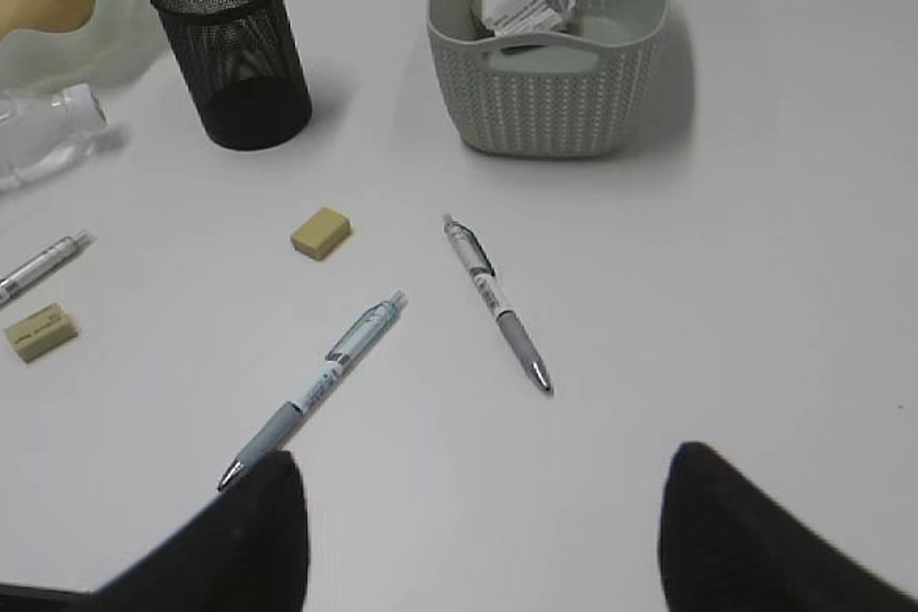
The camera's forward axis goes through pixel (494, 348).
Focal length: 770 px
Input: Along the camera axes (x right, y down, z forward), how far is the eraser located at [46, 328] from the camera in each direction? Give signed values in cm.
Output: (-24.9, -1.1, 43.1)
